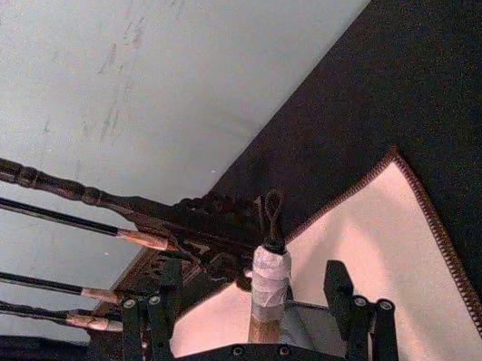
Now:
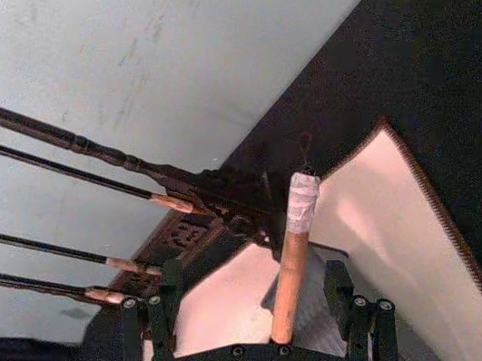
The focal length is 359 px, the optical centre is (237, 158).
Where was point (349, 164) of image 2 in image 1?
[356, 196]
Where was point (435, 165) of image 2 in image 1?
[458, 215]
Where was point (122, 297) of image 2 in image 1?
[107, 321]
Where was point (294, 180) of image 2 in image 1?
[257, 256]
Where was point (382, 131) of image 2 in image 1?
[393, 164]
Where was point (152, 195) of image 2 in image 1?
[118, 232]
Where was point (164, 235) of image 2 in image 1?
[144, 266]
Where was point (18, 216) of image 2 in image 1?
[12, 226]
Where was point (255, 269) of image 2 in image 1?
[246, 307]
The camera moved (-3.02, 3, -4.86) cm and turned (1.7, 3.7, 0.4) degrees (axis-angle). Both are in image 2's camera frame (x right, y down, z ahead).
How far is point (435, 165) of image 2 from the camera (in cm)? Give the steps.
Match in image 1: (458, 215)
Lens distortion: small
Corrected for the turn = (458, 215) rotated by (-1.7, -3.7, -0.4) degrees = (429, 222)
Parallax in y = 222 − 165 = 57 px
Pixels from centre = 222 − 158 = 64 px
Depth = (focal length × move down − pixels from centre × move ahead) ÷ parallax = (359 × 3 − 64 × (-4.86)) ÷ 57 = (1077 − (-311.04)) ÷ 57 = 1388.04 ÷ 57 = 24.4 cm
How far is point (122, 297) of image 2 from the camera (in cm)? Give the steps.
Match in image 1: (107, 321)
Lens distortion: small
Corrected for the turn = (107, 321) rotated by (-1.7, -3.7, -0.4) degrees = (79, 340)
Parallax in x = 79 − 122 = -43 px
Pixels from centre = 79 − 237 = -158 px
Depth = (focal length × move right − pixels from centre × move ahead) ÷ parallax = (359 × (-3.02) − (-158) × (-4.86)) ÷ (-43) = (-1084.18 − 767.88) ÷ (-43) = -1852.06 ÷ (-43) = 43.1 cm
